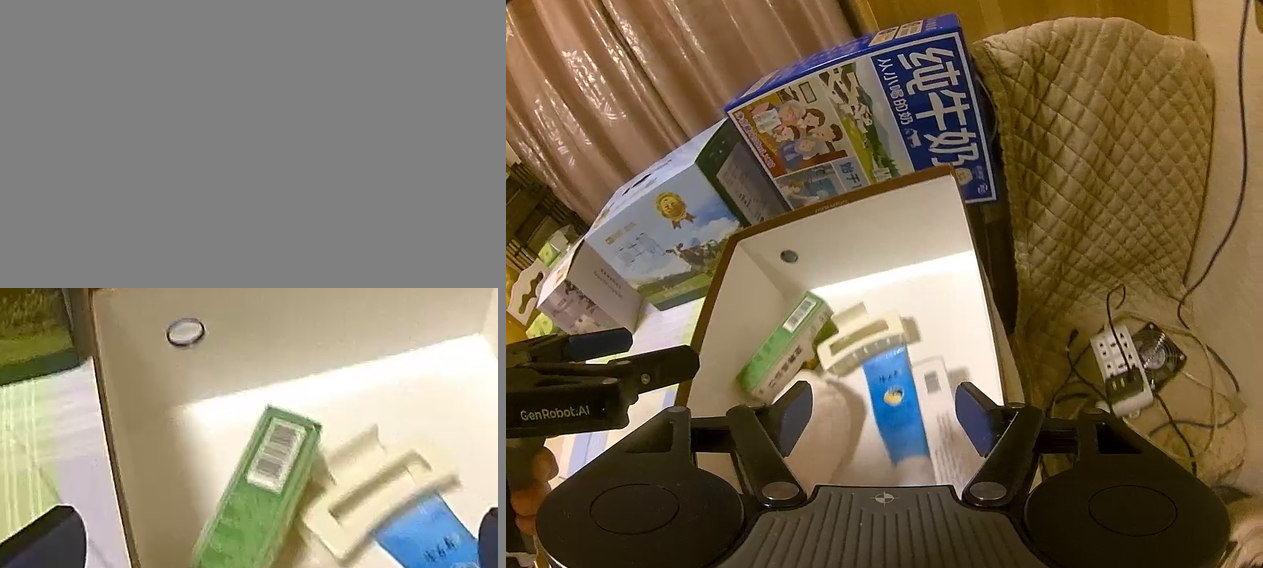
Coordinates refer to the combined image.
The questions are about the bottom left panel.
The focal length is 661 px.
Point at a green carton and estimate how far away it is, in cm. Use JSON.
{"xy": [248, 528], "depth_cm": 28.0}
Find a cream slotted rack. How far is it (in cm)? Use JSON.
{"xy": [380, 493], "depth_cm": 32.7}
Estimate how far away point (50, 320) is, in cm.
37.1
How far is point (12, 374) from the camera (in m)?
0.39
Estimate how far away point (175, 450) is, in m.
0.37
